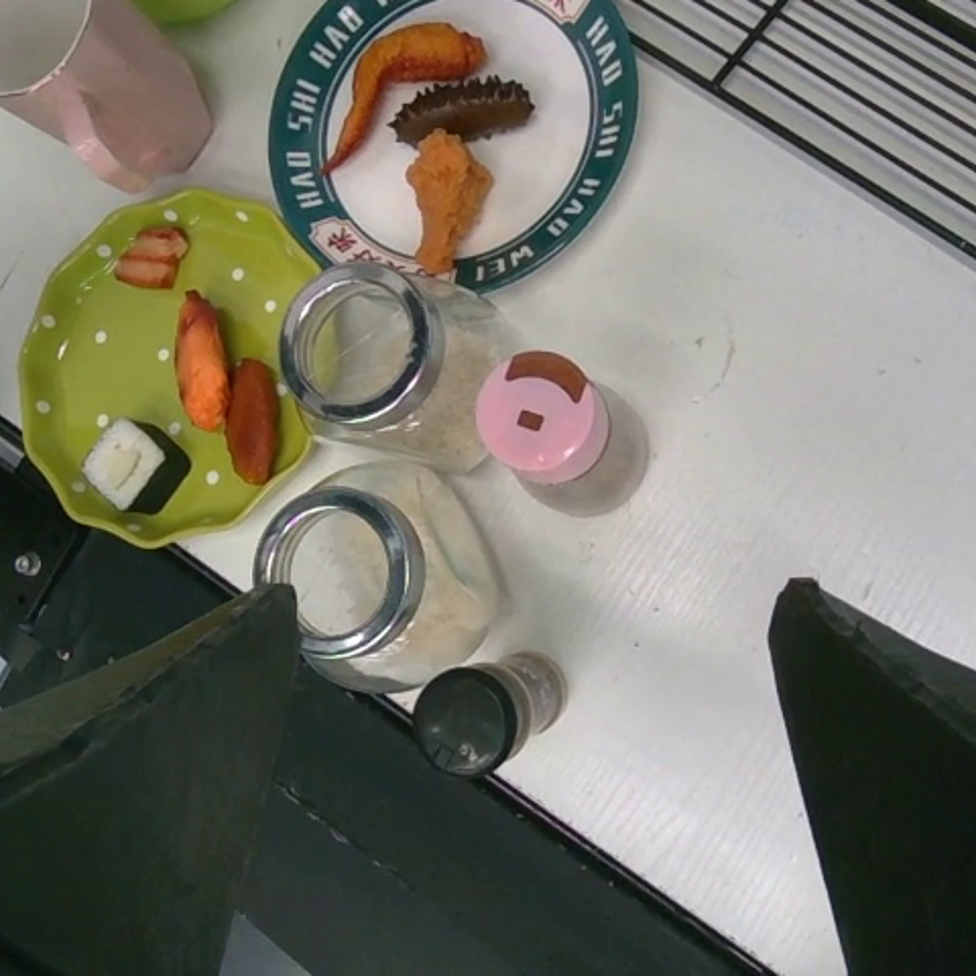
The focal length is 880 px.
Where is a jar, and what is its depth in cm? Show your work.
Location: (393, 336)
Endpoints: (369, 444), (414, 277)
Span in pixels = √((414 - 369)² + (444 - 277)²) = 173 px
Physical span ≈ 7.0 cm
Depth = focal length · physical span / span in pixels = 880 · 7.0 / 173 = 35.6 cm
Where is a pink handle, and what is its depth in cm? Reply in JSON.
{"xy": [94, 153], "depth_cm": 41.0}
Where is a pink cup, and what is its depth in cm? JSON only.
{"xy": [70, 62], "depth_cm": 39.8}
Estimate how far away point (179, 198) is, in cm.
48.1
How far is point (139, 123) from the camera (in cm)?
44.9
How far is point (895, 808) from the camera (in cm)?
9.9
